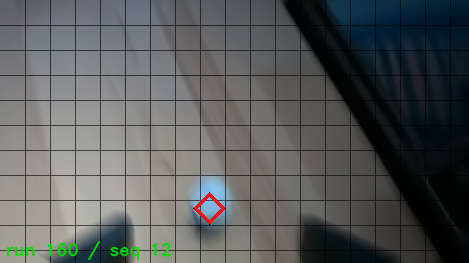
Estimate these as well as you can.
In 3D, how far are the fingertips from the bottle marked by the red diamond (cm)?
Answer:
6.5 centimeters, roughly.
